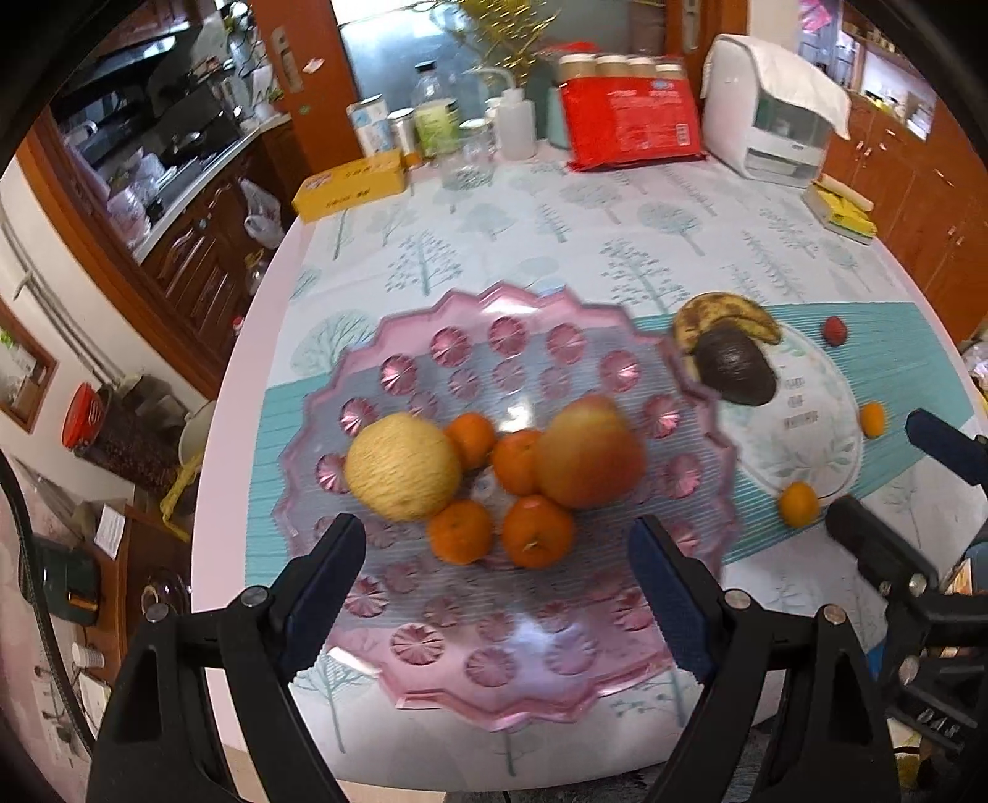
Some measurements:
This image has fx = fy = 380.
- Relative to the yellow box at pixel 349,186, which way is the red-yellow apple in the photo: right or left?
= right
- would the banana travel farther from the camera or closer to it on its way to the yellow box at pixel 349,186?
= farther
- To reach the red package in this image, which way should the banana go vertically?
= up
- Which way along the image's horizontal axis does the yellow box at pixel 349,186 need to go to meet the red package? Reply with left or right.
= right
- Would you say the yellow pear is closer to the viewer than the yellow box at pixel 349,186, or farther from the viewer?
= closer
